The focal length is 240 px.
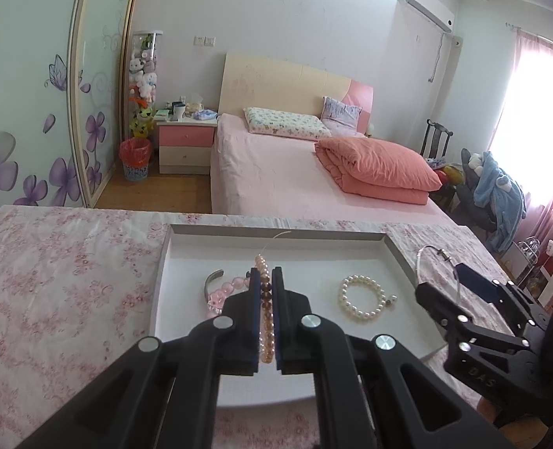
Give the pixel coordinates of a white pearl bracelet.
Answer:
(363, 300)

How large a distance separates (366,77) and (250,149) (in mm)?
1640

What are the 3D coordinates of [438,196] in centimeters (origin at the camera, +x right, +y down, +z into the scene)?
(173.3, -28.6, 214.2)

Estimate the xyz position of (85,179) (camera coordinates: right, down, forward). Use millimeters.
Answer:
(-1190, -273, 1132)

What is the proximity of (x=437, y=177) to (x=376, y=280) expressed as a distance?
1322mm

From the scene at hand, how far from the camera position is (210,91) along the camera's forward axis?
5.848 feet

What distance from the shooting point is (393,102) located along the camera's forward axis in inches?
88.15

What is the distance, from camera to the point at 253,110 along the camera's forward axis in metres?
1.776

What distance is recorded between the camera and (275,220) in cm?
38.5

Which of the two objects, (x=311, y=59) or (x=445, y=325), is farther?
(x=311, y=59)

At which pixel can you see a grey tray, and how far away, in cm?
[172, 231], 27.6 cm

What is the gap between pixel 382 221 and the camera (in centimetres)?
109.4

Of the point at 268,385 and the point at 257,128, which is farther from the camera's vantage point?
the point at 257,128

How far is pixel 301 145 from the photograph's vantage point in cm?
164.7

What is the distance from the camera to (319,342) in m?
0.070

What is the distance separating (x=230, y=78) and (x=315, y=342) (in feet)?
6.825

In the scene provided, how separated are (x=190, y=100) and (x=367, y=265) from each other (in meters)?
1.991

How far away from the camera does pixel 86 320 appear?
175mm

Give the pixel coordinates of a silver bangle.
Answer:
(438,252)

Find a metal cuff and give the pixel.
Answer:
[208, 280]

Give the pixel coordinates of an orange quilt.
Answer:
[376, 169]

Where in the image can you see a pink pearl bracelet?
[264, 313]

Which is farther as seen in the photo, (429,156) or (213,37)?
(429,156)
